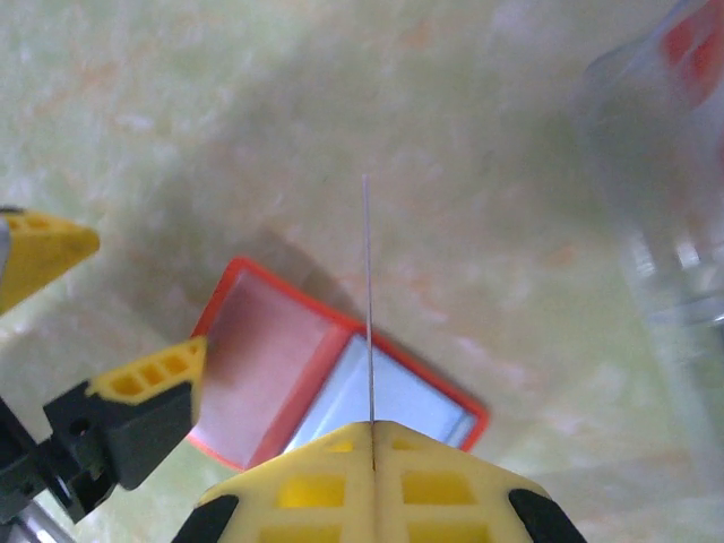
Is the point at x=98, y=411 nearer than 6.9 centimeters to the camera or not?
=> no
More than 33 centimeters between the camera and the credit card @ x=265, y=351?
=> no
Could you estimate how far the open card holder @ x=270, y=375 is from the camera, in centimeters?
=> That's 23.4 centimeters.
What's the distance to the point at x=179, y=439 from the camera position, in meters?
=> Around 0.201 meters.
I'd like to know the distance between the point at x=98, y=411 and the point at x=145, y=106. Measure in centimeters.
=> Around 18.7 centimeters.
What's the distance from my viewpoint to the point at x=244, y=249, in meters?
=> Roughly 0.243 meters from the viewpoint.
